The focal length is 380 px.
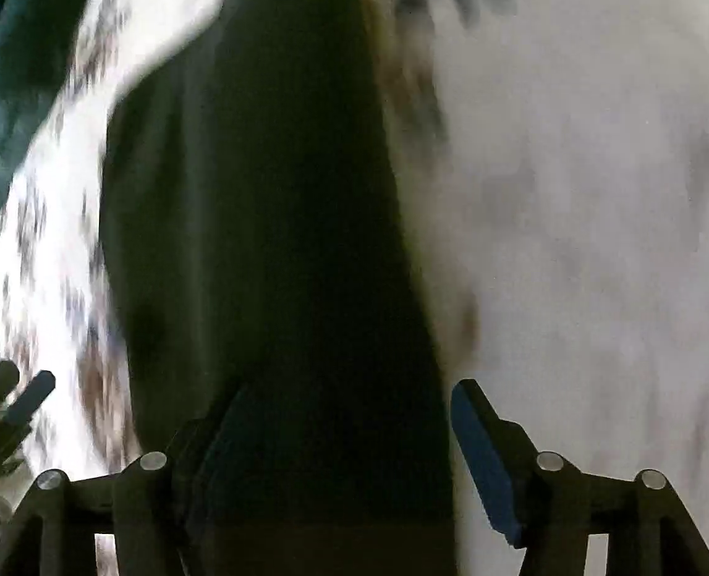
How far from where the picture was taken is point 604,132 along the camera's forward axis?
0.15 metres

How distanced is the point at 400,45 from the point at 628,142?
0.14 m

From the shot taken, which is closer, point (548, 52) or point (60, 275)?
point (548, 52)

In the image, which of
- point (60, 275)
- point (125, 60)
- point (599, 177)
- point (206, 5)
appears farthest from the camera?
point (60, 275)

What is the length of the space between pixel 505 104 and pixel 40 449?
38.93 inches

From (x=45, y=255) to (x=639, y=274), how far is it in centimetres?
70.9

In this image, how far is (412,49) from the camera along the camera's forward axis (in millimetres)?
196

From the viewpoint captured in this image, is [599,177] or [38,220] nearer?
[599,177]

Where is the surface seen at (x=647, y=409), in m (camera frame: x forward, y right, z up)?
(0.152, 0.157, -0.065)

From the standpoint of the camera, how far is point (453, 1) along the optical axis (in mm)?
180

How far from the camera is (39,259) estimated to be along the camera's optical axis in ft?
1.57

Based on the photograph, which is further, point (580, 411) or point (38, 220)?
point (38, 220)

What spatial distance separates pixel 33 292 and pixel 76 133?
0.30 meters

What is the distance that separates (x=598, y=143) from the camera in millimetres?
157

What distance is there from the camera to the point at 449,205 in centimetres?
19.6

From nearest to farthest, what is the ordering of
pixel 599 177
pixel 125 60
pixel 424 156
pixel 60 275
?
pixel 599 177 → pixel 424 156 → pixel 125 60 → pixel 60 275

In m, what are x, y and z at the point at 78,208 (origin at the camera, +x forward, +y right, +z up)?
(0.391, -0.355, 0.103)

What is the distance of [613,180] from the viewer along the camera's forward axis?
6.11 inches

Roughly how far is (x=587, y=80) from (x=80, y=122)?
586mm

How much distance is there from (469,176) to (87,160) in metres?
0.46

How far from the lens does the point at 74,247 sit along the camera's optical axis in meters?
0.40

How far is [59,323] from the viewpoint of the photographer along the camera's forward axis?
440 mm

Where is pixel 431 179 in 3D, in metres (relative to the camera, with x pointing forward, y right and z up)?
(0.199, 0.042, 0.059)
